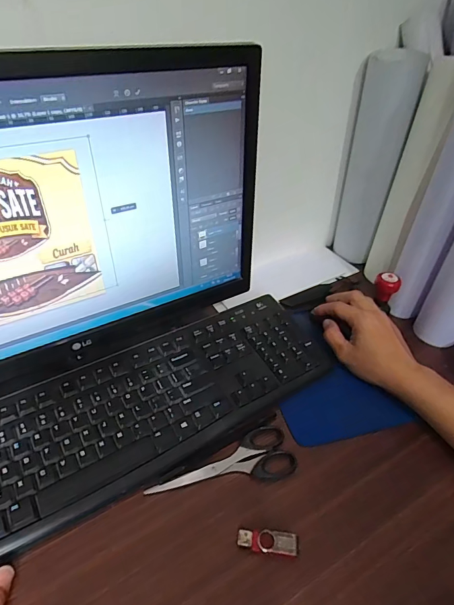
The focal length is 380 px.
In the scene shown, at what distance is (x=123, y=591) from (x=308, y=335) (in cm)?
34.5

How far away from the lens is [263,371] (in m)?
0.472

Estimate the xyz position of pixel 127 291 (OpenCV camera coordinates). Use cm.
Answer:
(-10.6, -1.2, 40.7)

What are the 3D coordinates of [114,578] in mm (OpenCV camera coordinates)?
(-95, 233, 323)

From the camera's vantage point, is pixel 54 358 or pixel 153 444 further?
pixel 54 358

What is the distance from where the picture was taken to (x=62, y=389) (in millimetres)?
426

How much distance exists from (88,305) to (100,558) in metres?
0.229

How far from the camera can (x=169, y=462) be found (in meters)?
0.393

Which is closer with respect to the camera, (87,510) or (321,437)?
(87,510)

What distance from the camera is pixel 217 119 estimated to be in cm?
36.1

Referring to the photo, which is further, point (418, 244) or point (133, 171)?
point (418, 244)

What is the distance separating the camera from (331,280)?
0.664 m

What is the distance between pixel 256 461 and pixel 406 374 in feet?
0.663

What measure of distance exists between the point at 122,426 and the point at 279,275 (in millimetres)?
390

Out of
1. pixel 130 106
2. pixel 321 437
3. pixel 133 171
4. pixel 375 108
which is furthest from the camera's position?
pixel 375 108

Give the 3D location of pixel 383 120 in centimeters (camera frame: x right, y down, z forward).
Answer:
(21.6, -25.1, 52.9)

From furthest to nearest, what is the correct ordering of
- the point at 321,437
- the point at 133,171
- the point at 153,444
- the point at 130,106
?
the point at 321,437
the point at 153,444
the point at 133,171
the point at 130,106

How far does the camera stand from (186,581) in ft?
1.062

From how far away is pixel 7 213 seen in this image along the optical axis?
308 mm

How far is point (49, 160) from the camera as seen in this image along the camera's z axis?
305 mm

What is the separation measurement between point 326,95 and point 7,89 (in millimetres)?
442

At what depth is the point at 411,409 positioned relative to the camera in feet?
1.466

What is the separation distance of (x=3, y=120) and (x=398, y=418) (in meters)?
0.489
